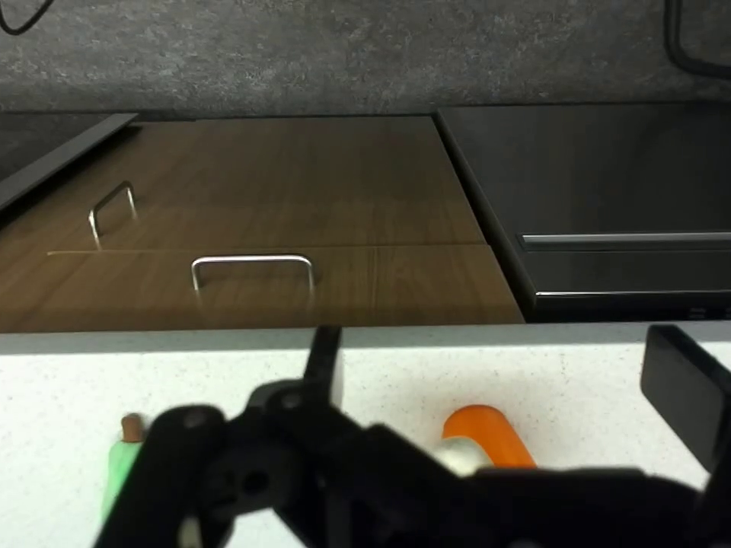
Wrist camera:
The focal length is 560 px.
* **point-to-point distance the cup @ (488,430)–the plushie @ (461,453):** 8.6 centimeters.
* **point (405,113) observed depth:** 114.4 centimeters.
* **d(point (484,396), point (698,501)):** 34.1 centimeters.
* **range to the plushie @ (461,453):** 30.7 centimeters.
* **estimated depth of the cup @ (488,430):** 38.5 centimeters.
* **Euclidean distance point (418,43) to point (52,391):** 91.5 centimeters.
* **farther-by point (418,43) vs point (698,501):** 100.2 centimeters.
